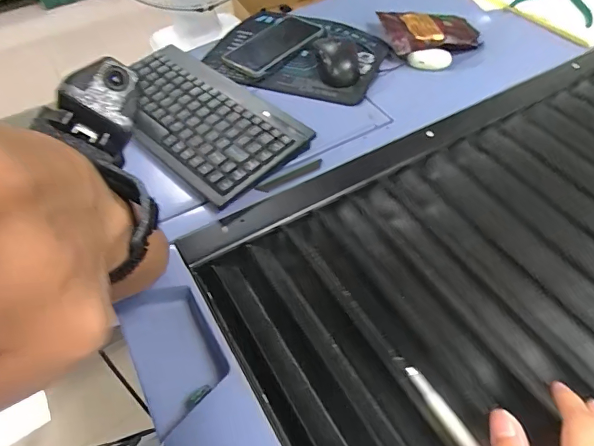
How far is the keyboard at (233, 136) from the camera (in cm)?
52.2
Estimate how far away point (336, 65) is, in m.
0.583
